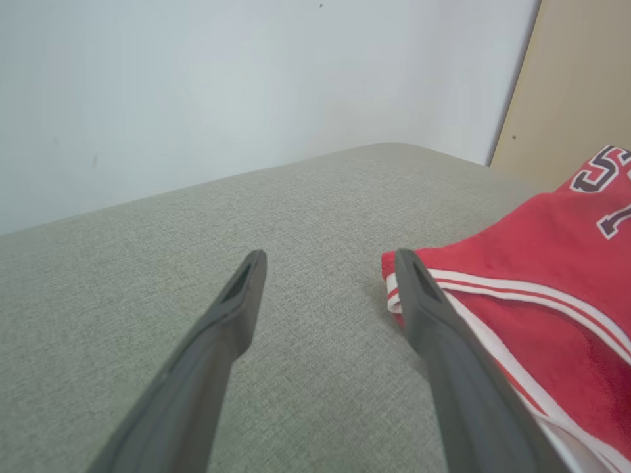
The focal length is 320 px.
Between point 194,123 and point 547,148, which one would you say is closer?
point 194,123

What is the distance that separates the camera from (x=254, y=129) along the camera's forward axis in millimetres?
578

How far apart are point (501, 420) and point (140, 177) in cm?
54.0

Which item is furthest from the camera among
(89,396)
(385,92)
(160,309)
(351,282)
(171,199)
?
(385,92)

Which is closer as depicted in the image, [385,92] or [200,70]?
[200,70]

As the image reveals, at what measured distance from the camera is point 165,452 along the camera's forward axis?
5.2cm

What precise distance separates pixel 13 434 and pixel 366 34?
754 mm

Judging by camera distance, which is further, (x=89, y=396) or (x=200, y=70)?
(x=200, y=70)

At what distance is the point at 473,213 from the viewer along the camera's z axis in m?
0.319

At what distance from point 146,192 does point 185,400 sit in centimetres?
51.0

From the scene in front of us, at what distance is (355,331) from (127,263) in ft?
0.532

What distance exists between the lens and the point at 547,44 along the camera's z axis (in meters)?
0.844

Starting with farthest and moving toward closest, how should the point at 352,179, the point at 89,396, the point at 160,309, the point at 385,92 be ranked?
the point at 385,92
the point at 352,179
the point at 160,309
the point at 89,396

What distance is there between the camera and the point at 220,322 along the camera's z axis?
0.076 m

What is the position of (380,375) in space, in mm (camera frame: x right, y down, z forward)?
(33, 71, 157)

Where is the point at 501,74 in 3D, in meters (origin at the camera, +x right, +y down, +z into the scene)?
(0.612, -0.534, 1.023)

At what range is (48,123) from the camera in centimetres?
39.2

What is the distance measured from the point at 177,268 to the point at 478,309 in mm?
197

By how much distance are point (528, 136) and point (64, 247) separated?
117.7 centimetres

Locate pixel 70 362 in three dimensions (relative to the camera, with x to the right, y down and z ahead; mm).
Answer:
(-120, 61, 150)

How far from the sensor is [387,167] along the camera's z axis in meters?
0.426

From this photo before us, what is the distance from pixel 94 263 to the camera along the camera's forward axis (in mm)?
219

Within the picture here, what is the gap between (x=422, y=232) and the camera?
0.908ft
